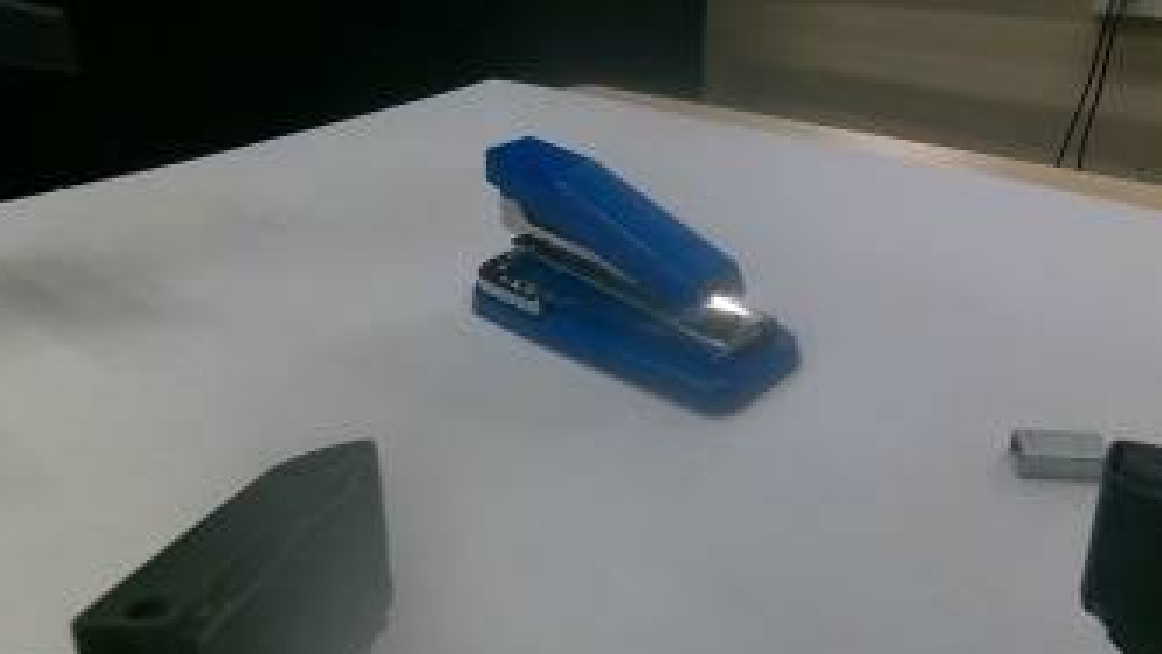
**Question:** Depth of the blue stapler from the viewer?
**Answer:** About 27 cm.

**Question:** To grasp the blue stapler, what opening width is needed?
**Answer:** About 6 cm.

